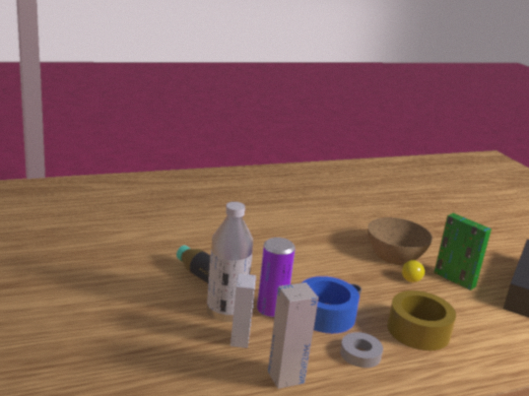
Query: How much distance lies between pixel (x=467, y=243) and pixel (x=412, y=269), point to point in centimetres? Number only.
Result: 11.6
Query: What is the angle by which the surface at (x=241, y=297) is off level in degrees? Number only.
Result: 90
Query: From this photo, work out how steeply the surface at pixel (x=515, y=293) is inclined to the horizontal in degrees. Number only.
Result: 90
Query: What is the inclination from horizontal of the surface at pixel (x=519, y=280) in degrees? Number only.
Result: 1
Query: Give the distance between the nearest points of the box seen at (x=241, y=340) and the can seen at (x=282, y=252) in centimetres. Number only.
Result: 5.6
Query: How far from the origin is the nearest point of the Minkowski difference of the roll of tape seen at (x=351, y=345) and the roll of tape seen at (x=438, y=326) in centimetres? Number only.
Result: 4.9
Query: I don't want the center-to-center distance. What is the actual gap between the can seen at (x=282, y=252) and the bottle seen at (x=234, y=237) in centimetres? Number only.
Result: 1.9
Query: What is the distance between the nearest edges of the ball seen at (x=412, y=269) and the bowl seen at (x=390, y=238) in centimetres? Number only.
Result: 1.8
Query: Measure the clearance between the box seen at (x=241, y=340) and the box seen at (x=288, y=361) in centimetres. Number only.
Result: 6.1
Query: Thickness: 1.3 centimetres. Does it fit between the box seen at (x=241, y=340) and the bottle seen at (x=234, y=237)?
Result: Yes
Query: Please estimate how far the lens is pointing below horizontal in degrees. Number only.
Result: 25
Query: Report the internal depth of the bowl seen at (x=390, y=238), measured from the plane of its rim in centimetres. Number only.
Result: 5.3
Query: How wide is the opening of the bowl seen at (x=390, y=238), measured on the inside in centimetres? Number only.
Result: 13.0
